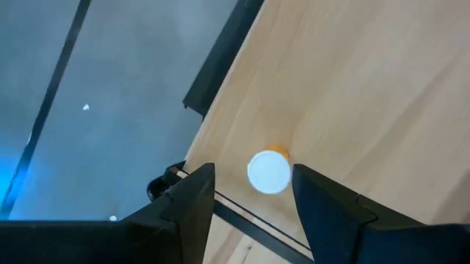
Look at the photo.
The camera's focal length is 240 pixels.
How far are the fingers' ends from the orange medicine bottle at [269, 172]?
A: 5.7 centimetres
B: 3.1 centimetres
A
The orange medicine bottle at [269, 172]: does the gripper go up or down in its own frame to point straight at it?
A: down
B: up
A
